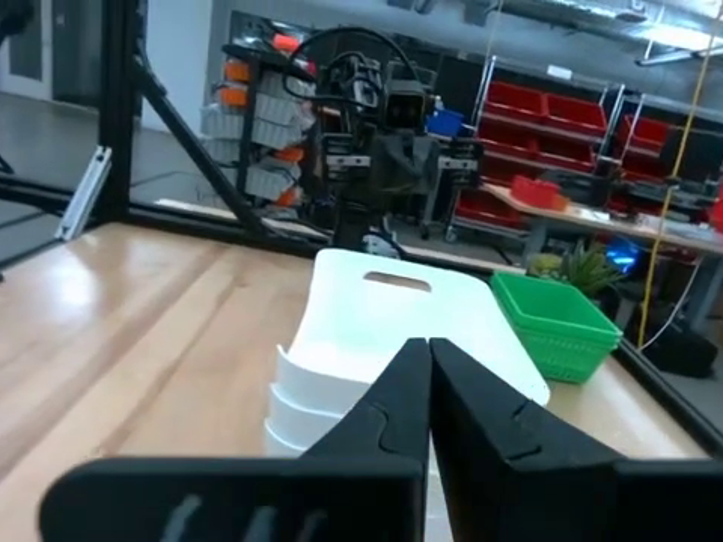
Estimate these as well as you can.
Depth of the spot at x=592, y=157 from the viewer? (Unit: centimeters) 357.2 centimeters
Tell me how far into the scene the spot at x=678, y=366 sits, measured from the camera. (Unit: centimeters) 266.7 centimeters
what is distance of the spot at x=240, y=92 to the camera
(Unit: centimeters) 248.4 centimeters
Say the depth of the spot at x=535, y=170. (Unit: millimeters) 3575 millimeters
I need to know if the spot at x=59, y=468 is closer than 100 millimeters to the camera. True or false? False
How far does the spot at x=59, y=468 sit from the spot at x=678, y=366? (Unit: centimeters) 310.8 centimeters
